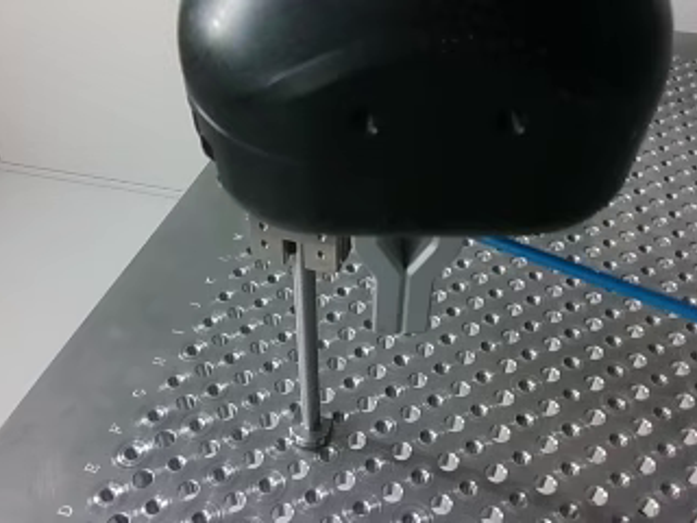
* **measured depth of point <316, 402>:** 28 centimetres
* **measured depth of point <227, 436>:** 29 centimetres
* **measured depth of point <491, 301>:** 35 centimetres
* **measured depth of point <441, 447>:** 28 centimetres
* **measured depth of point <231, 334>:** 33 centimetres
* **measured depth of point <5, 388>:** 117 centimetres
